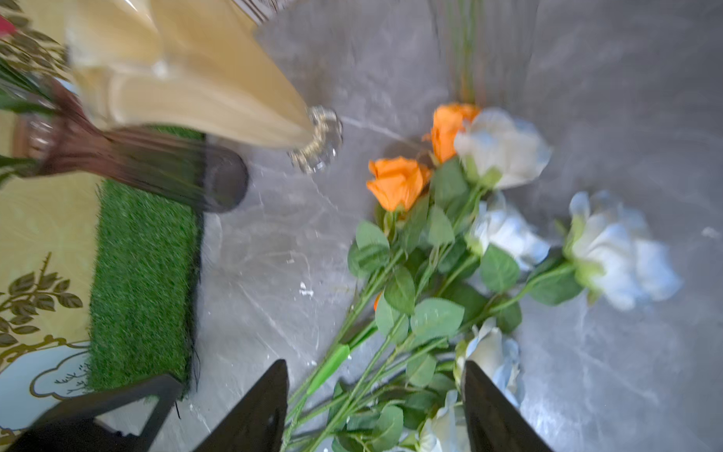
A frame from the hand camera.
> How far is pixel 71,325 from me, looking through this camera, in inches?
approximately 22.7in
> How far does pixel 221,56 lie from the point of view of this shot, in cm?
approximately 20.2cm
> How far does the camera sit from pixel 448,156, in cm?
approximately 27.0cm
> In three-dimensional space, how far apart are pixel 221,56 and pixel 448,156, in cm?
approximately 21.6cm
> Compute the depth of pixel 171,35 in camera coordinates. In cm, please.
approximately 17.1cm
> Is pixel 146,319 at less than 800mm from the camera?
yes
